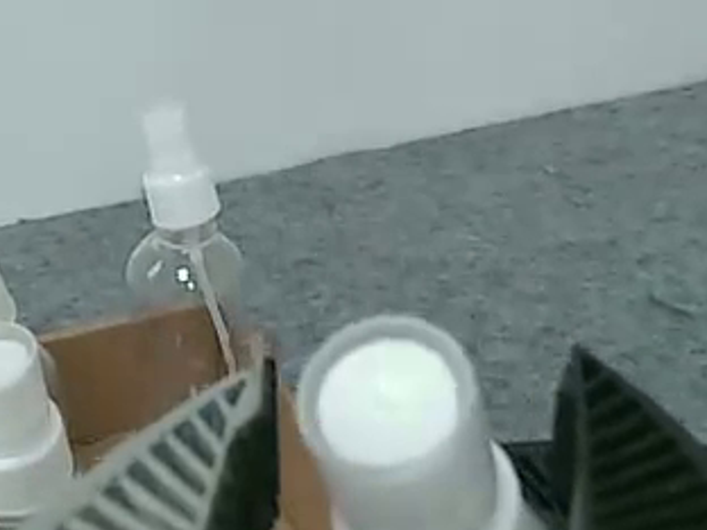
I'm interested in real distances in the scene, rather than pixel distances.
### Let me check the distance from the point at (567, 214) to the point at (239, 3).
Around 24.6 cm.

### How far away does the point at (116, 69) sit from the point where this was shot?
Depth: 62.8 cm.

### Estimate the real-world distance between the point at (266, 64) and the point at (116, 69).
Roughly 9.8 cm.

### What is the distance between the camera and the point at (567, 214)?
64.1 cm, roughly.

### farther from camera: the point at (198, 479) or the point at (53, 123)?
The point at (53, 123), by depth.

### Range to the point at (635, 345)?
The point at (635, 345) sits about 53.1 cm away.

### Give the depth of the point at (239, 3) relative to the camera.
About 63.9 cm.

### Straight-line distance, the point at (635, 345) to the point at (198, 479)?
That's roughly 45.5 cm.

